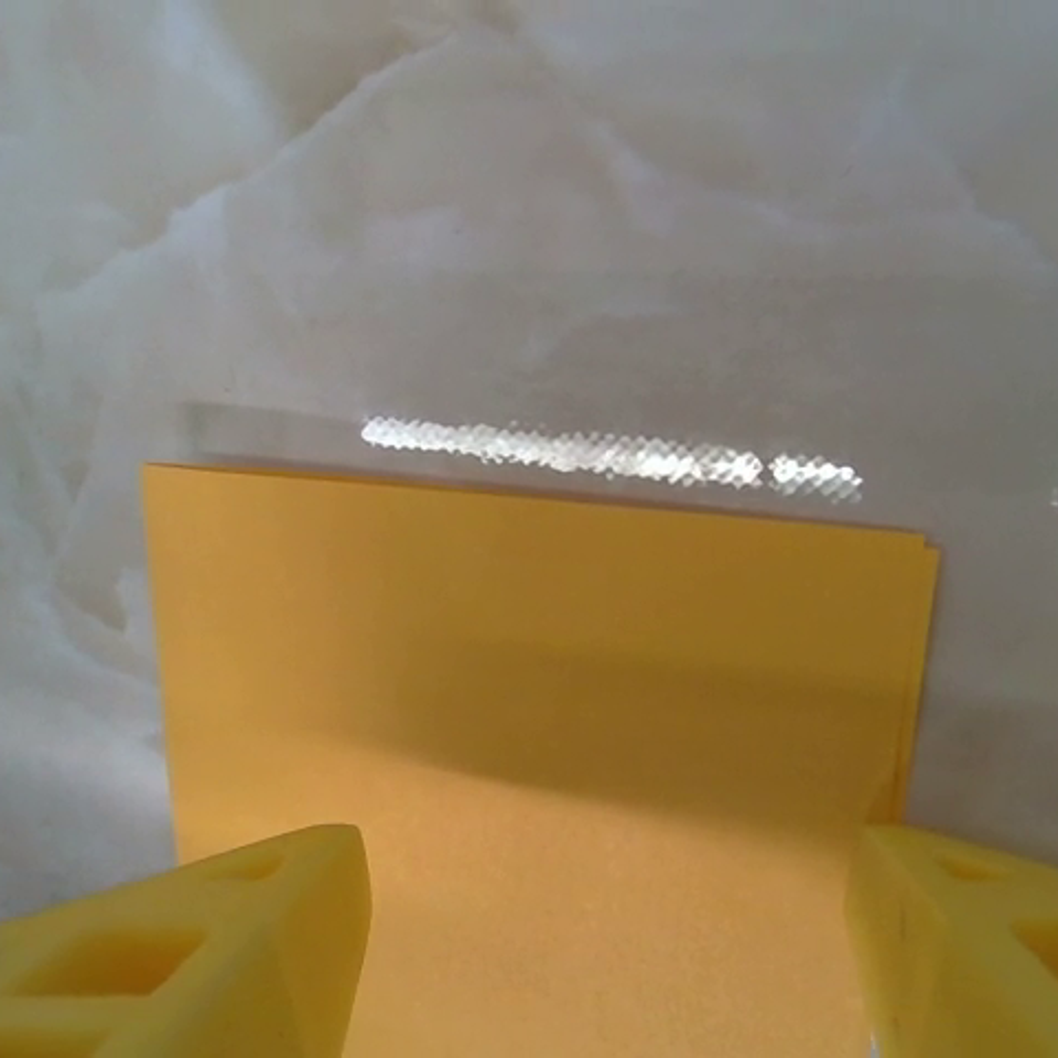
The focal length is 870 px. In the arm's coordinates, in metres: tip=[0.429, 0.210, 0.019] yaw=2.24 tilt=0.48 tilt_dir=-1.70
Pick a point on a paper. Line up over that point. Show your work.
Paper: pixel (543, 640)
Where the gripper would land: (645, 821)
Gap right in the image: about -0.013 m
Gap up in the image: about 0.023 m
Image right, in the arm's axes = (cos(yaw), sin(yaw)) = (cos(2.24), sin(2.24)) = (-0.620, 0.784)
Image up, in the arm's axes = (-sin(yaw), cos(yaw)) = (-0.784, -0.620)
Move = gap right * image right + gap up * image up = -0.013 * (-0.620, 0.784) + 0.023 * (-0.784, -0.620) = (-0.010, -0.024) m
Goal = tip + move = (0.429, 0.210) + (-0.010, -0.024) = (0.419, 0.186) m
Distance to move = sqrt((-0.010)^2 + (-0.024)^2) = 0.026 m
Lined up to begin with (within 0.02 m)? 0.026 >= 0.02, so no
